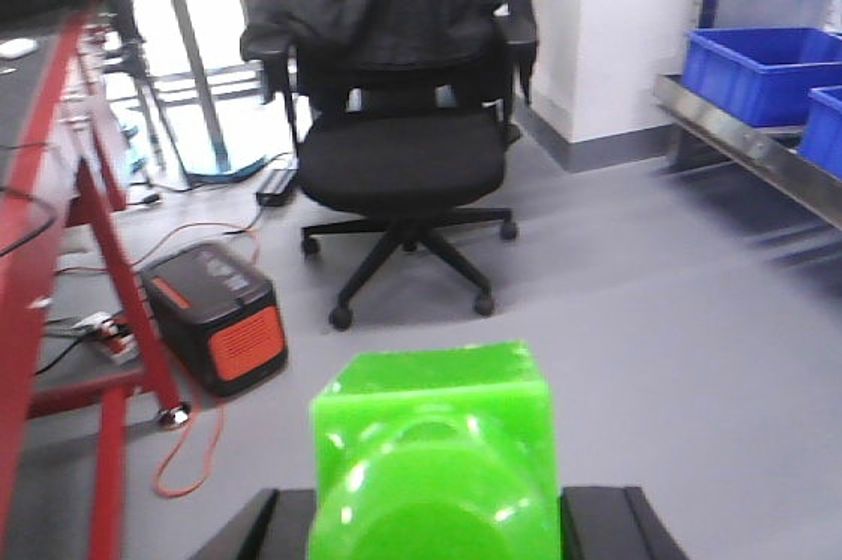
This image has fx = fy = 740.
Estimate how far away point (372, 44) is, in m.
1.878
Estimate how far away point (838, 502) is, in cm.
144.0
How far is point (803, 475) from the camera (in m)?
1.493
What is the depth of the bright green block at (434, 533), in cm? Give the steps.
Real size ≈ 3.0 cm
Opposite edges: (310, 540), (559, 527)
Apparent size = √((559 − 310)² + (540 − 527)²) = 249 px
Distance from the camera = focal length × real size ÷ apparent size = 740 × 3.0 ÷ 249 = 8.9 cm
